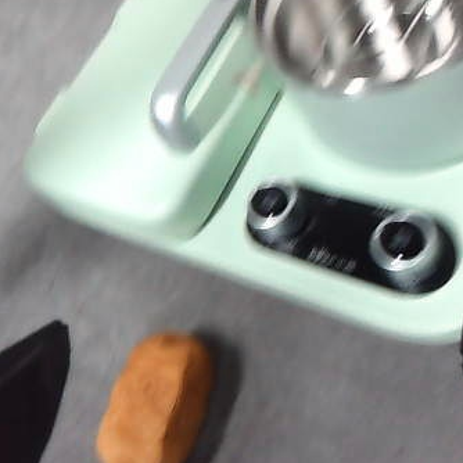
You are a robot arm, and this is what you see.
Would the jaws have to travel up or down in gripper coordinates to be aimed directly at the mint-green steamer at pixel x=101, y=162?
down

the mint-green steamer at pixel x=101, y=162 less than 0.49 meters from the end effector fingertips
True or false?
true

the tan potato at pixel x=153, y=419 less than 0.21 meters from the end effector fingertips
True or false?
false

